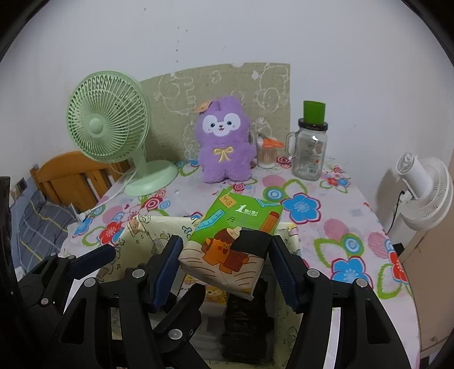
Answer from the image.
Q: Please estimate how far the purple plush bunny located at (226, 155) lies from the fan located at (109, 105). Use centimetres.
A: approx 27.6 centimetres
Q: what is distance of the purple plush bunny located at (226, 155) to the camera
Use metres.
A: I'd say 0.388 metres.
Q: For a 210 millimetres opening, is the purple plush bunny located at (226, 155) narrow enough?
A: yes
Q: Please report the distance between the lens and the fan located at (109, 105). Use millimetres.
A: Looks like 247 millimetres.
